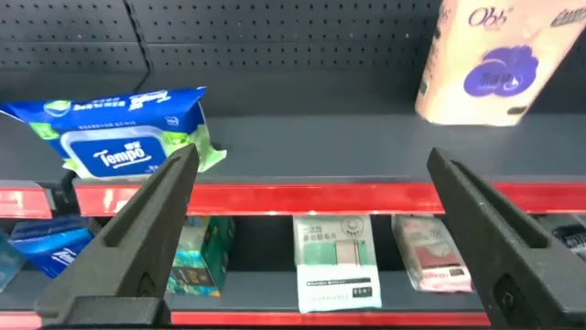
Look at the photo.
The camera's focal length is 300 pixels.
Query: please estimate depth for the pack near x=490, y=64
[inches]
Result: 14.4 inches
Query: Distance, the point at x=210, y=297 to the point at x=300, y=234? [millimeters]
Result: 255 millimeters
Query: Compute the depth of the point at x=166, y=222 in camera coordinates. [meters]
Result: 0.092 meters
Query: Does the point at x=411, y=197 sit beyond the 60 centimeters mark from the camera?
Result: No
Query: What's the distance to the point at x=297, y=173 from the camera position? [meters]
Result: 0.364 meters
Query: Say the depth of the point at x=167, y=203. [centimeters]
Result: 9.4 centimeters
